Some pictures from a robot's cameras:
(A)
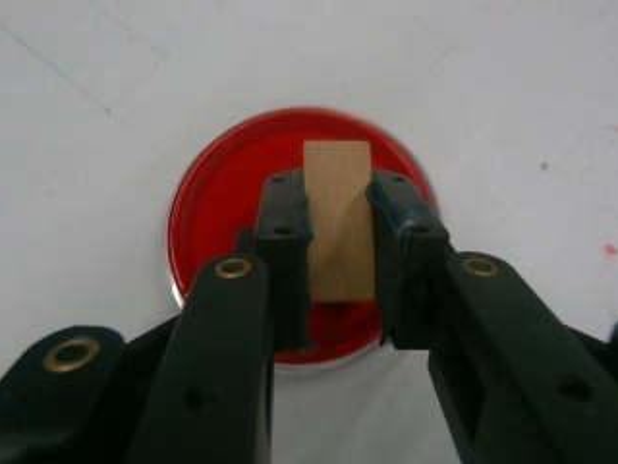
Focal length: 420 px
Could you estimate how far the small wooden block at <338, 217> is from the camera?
10.3 centimeters, roughly.
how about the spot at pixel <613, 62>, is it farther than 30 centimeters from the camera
no
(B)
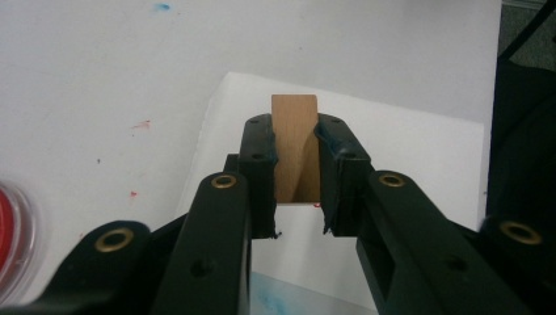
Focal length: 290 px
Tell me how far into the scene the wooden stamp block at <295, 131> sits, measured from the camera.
The camera is 10.5 centimeters from the wooden stamp block at <295, 131>.
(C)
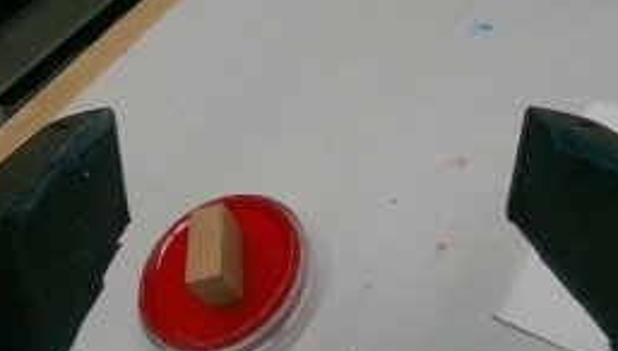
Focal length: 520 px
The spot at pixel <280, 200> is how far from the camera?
25.8 centimeters or so.
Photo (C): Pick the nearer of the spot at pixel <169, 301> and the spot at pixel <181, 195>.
Looks like the spot at pixel <169, 301>.
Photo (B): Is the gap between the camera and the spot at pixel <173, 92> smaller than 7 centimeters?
no
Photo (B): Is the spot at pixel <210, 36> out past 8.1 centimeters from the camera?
yes
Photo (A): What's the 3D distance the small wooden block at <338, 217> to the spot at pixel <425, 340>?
Just about 3.5 centimeters.
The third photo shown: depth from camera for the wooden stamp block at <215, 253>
19.9 centimeters from the camera.
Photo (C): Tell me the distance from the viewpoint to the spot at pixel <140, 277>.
I'd say 25.7 centimeters.
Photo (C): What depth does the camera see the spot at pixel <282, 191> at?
26.1 centimeters or so.
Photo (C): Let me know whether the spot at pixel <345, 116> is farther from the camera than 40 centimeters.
no
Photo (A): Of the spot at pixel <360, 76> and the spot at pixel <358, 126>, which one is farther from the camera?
Looks like the spot at pixel <360, 76>.
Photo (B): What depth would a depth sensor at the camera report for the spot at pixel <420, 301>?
5.2 centimeters.
